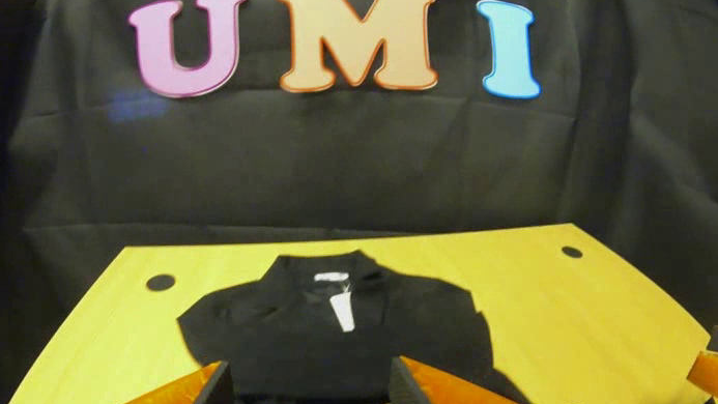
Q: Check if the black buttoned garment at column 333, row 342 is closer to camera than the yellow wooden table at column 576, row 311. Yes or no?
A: Yes.
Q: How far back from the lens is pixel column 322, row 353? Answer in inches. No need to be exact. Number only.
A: 12
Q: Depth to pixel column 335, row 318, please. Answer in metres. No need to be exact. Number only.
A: 0.39
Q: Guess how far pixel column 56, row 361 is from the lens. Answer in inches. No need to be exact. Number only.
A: 9
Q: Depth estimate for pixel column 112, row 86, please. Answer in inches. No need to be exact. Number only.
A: 22
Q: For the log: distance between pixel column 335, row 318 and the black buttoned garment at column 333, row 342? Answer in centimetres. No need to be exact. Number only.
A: 5
